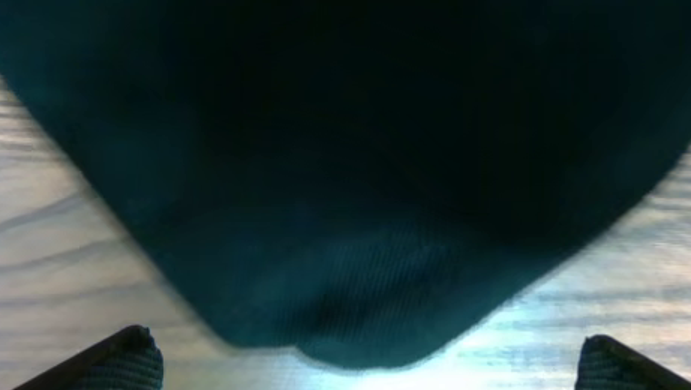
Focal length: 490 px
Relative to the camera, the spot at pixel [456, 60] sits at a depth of 0.08 m.
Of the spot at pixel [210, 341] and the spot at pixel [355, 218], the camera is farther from the spot at pixel [210, 341].
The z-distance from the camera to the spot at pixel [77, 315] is 0.13 m.
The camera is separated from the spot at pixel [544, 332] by 0.12 m.
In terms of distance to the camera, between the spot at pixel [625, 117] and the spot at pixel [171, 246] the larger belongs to the spot at pixel [171, 246].
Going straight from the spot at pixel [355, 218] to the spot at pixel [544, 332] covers 0.06 m.
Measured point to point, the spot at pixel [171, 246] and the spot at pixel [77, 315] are 0.04 m apart.
